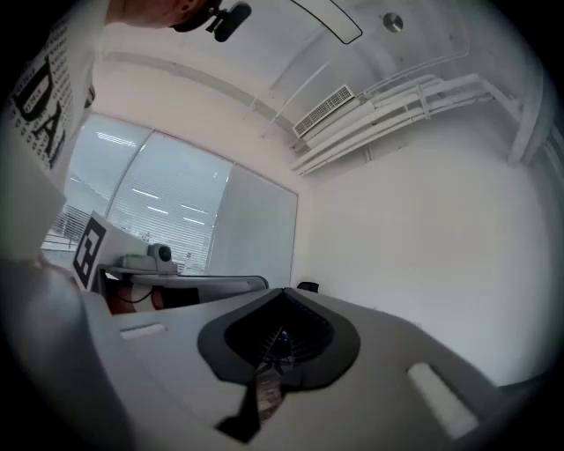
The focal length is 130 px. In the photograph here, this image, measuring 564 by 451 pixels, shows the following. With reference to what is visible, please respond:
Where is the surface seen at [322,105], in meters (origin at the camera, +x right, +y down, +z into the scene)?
(0.437, -1.343, 1.177)

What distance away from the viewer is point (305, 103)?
1.446 m

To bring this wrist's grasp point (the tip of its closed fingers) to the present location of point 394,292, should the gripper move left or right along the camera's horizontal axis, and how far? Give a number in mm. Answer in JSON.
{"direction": "right", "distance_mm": 1075}

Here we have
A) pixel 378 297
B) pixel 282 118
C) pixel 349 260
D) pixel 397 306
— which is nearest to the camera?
pixel 397 306

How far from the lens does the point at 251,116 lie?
1772 millimetres

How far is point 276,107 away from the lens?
5.008 feet

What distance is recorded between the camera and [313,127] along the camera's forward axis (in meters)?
1.454

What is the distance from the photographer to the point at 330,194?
1.951 metres

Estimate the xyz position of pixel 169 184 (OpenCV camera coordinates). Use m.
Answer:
(-1.129, -0.394, 1.060)

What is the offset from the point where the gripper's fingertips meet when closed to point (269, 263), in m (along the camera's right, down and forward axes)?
(-0.167, 0.438, 1.495)

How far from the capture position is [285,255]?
1767mm

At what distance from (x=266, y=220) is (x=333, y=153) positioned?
1279 millimetres

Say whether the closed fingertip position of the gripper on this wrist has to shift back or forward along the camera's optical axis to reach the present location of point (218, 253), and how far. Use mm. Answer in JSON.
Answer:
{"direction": "forward", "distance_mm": 1165}

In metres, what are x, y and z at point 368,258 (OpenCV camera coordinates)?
(0.934, 0.377, 1.288)

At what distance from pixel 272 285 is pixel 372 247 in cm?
125.6

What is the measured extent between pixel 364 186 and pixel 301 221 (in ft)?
3.331

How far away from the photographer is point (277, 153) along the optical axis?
196.3cm

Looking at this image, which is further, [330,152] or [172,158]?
[330,152]

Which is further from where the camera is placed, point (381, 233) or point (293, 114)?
point (293, 114)

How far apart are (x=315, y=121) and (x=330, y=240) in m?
1.533

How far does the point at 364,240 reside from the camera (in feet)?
4.543

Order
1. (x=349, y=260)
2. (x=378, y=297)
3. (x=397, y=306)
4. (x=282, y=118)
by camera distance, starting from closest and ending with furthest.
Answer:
(x=397, y=306) → (x=378, y=297) → (x=349, y=260) → (x=282, y=118)

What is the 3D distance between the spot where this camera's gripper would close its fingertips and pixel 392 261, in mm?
1496

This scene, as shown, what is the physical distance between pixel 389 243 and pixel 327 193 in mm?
1167

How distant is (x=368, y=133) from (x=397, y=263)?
4.781ft

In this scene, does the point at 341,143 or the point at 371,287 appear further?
the point at 341,143

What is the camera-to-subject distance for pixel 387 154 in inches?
51.67
